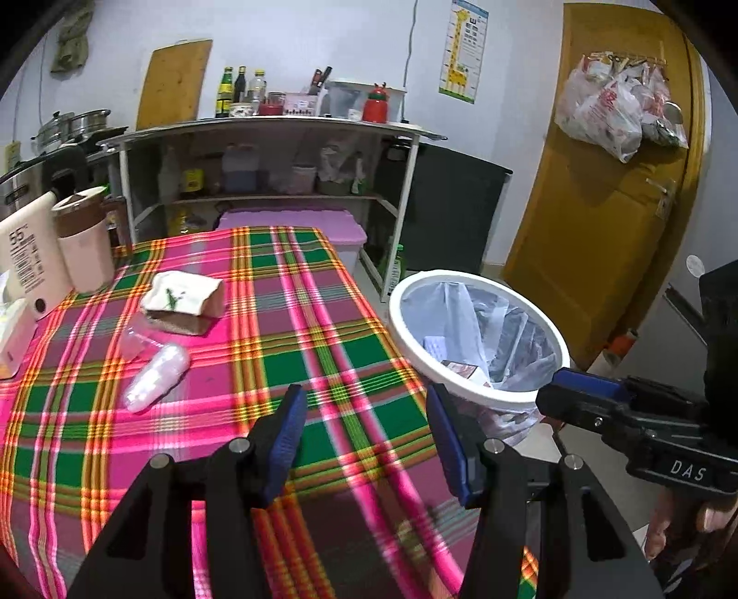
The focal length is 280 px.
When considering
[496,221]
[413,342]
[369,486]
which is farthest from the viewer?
[496,221]

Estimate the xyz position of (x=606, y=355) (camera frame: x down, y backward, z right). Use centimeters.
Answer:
(14.4, -75.8, 88.9)

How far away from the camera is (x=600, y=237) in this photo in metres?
0.908

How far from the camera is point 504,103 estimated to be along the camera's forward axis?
110.1 cm

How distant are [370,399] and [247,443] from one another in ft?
0.500

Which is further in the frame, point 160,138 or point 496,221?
point 496,221

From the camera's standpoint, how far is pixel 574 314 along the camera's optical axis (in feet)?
3.608

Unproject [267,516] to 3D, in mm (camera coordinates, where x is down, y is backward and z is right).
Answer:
(121, -134, -59)

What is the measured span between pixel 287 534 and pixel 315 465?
0.174ft

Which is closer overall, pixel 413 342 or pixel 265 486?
pixel 265 486

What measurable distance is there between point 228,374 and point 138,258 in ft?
0.990

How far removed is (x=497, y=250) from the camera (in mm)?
1523

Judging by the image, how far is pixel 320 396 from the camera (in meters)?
0.216

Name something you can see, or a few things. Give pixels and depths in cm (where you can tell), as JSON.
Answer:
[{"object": "plaid tablecloth", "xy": [294, 322], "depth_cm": 28.1}, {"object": "clear plastic cup", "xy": [155, 377]}, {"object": "crumpled brown-and-white paper bag", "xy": [182, 302], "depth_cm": 22.1}, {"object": "cream bottle", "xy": [28, 258]}, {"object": "pink mug", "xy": [85, 244]}, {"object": "white trash bin", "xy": [549, 332], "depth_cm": 33.3}]

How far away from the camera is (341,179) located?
3.599ft

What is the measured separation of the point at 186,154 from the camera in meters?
0.831

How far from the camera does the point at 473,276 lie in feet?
1.353

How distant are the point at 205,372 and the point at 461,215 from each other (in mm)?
1405
